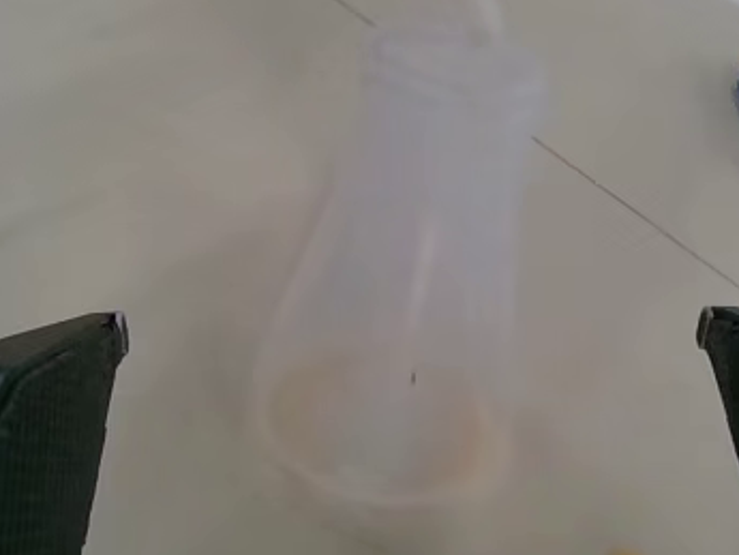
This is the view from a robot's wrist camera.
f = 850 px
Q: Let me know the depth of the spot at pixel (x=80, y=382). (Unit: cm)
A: ~8.7 cm
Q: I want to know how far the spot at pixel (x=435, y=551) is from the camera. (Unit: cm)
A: ~24.7 cm
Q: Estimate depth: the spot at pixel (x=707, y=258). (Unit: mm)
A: ~406 mm
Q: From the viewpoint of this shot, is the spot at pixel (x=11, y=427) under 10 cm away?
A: yes
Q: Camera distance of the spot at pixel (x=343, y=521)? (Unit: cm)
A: ~25.1 cm
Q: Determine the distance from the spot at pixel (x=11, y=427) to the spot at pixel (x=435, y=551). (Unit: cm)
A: ~19.6 cm
